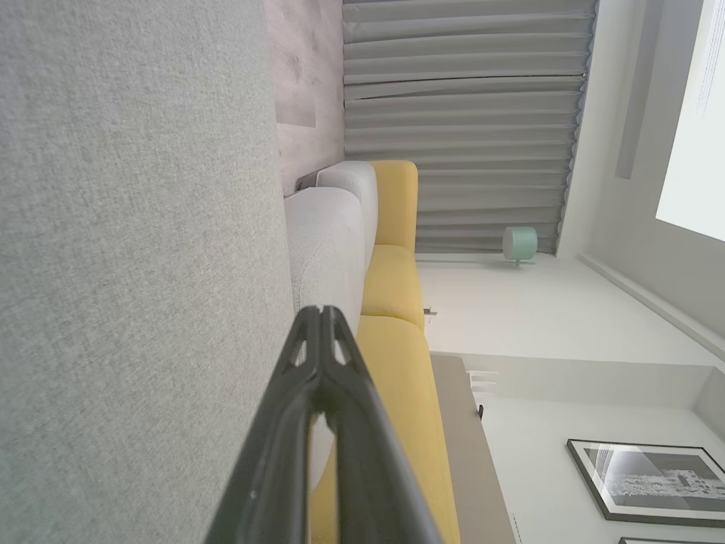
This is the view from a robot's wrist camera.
Input: Checking: how far is the point at (497, 463) from my camera right now in cm? Answer in a sentence.
Output: Its depth is about 169 cm.
Input: depth from camera for the point at (561, 252)
Report lengths in cm. Answer in a sentence.
Output: I'd say 371 cm.
Input: Tell me how far into the scene the point at (456, 153) sits, measured from the camera. Report lengths in cm. Answer in a sentence.
Output: The depth is 351 cm.
Input: Report the depth difference of the point at (375, 344) with respect to the point at (242, 121). Report lengths in cm. Tell me briefly.
Output: Close to 128 cm.
Input: Estimate the real-world distance between the point at (561, 252) and the point at (375, 344). Report lengths in cm. Answer in a sentence.
Output: That's roughly 286 cm.
Input: Give me the depth of the point at (152, 349). Report lengths in cm. Answer in a sentence.
Output: Its depth is about 15 cm.
